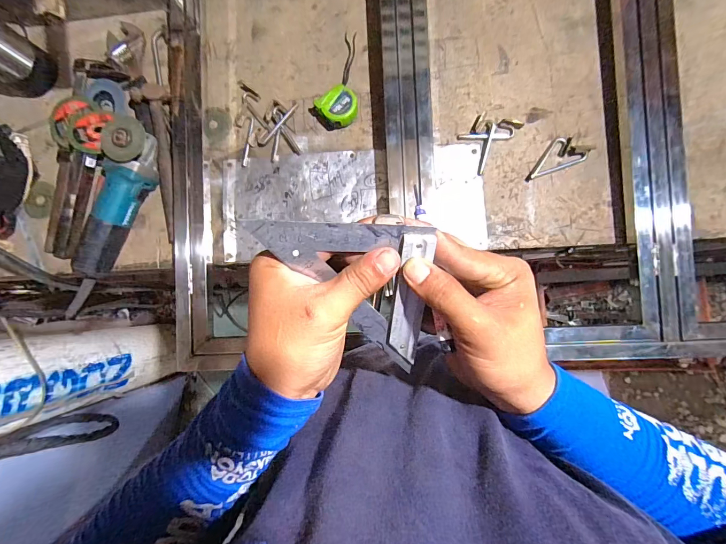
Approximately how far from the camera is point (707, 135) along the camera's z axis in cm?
58.9

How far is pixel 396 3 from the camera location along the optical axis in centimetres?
59.0

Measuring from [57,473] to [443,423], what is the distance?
4.012 feet

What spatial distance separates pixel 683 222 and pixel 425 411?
56.9cm

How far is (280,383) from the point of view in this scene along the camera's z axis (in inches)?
8.68

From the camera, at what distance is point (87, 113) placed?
0.661 meters

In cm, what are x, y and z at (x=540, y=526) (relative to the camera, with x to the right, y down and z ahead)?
(9.2, 13.1, 18.3)

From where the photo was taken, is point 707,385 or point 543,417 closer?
point 543,417

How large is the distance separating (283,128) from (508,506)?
637mm

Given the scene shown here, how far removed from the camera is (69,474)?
1.007m

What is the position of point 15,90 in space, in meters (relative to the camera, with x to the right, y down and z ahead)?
(-0.676, -0.354, 0.690)

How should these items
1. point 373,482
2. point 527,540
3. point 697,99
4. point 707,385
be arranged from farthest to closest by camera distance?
point 707,385 > point 697,99 > point 373,482 > point 527,540

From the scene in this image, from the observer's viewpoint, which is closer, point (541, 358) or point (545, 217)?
point (541, 358)

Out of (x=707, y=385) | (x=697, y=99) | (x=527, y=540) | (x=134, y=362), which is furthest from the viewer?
(x=707, y=385)

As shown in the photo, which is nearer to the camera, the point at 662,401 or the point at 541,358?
the point at 541,358

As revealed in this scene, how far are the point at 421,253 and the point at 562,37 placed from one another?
624 mm

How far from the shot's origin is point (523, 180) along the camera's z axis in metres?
0.618

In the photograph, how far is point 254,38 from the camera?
0.663 m

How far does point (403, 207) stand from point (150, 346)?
1073mm

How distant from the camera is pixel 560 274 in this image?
1229 mm

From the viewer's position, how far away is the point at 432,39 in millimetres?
638

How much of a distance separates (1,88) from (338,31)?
66.1 centimetres

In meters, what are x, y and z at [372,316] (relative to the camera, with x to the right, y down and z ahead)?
(0.007, 0.033, 0.266)
